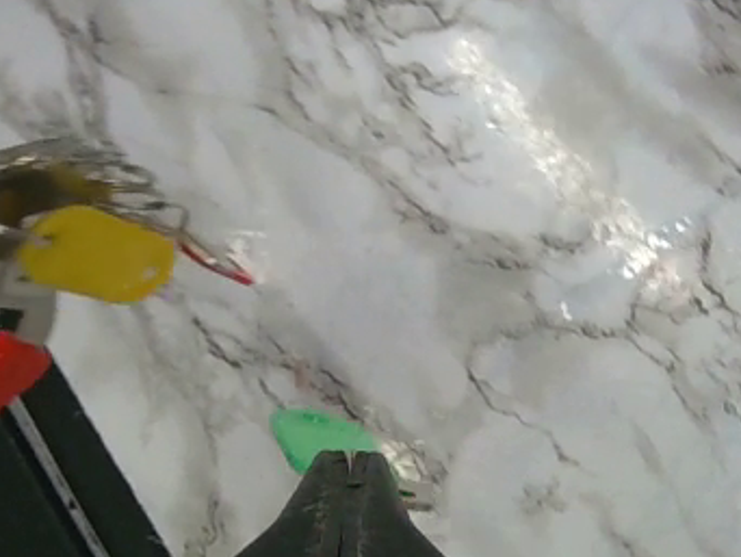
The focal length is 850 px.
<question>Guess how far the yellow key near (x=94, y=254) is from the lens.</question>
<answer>19.9 centimeters</answer>
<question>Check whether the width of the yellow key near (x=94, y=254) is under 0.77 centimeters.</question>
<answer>no</answer>
